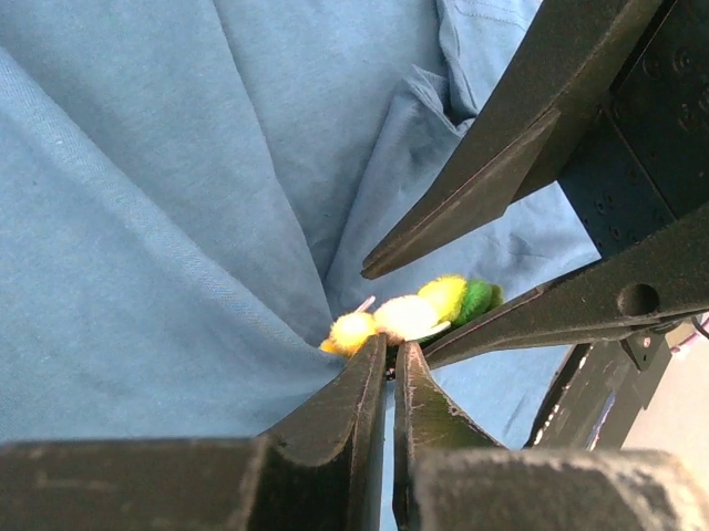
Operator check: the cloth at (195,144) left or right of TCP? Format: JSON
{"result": "left"}
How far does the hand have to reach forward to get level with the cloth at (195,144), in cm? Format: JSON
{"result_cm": 7.1}
